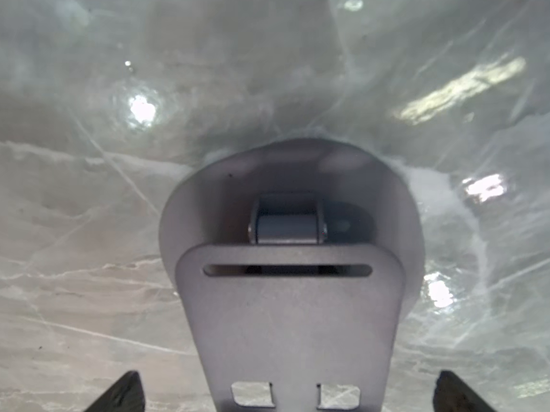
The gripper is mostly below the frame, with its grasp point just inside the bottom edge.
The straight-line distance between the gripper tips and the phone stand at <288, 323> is 19 mm.
